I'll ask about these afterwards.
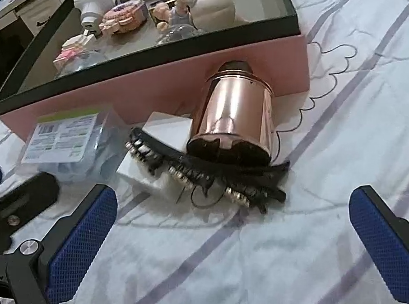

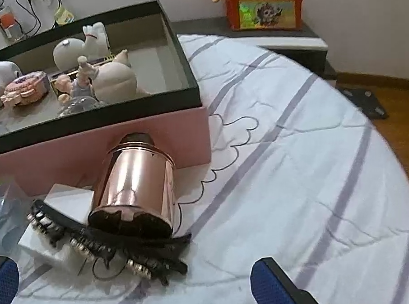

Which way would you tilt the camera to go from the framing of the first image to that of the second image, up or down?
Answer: Up
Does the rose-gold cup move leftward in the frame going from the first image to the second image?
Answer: Yes
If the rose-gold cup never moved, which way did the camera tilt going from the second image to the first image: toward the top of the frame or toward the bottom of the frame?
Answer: Toward the bottom of the frame
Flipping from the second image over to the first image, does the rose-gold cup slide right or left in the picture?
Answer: Right
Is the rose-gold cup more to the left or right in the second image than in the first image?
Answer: Left
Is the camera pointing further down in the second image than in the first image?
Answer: No
